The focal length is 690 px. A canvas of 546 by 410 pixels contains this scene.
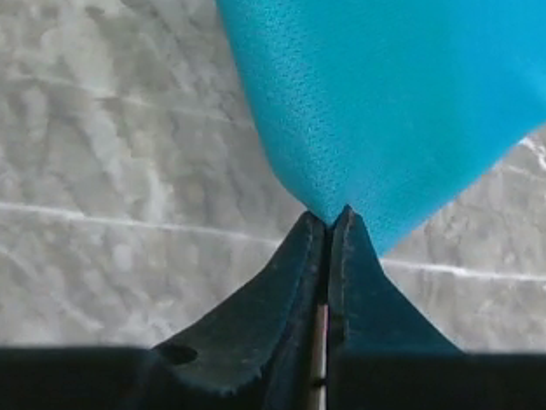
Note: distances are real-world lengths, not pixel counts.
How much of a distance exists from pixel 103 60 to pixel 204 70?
30 millimetres

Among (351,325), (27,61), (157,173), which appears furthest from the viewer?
(157,173)

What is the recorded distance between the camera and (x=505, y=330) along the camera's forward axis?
0.293 metres

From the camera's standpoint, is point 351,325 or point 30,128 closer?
point 351,325

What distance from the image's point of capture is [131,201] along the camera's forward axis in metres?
0.229

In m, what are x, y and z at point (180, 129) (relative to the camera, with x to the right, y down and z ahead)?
(-0.029, -0.024, 0.223)

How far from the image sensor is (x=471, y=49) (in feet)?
0.738

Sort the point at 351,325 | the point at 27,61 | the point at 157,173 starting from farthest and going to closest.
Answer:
1. the point at 157,173
2. the point at 27,61
3. the point at 351,325

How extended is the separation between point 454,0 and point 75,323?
164mm

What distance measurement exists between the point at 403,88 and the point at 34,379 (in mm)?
190

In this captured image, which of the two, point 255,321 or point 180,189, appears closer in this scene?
point 255,321

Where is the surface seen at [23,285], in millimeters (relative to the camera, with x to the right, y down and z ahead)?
(-78, 25, 230)

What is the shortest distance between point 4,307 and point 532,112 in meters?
0.194

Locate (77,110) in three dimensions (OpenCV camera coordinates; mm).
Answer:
(-58, -29, 213)

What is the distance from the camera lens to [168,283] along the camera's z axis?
0.243m

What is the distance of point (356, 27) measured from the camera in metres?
0.197

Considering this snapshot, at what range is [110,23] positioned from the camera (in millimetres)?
206

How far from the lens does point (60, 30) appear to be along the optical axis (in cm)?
20.3

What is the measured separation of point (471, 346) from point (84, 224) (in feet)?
0.546

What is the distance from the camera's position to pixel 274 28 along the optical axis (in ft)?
0.588

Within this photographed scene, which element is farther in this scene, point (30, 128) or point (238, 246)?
point (238, 246)

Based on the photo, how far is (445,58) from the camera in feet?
0.723

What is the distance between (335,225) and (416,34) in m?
0.102
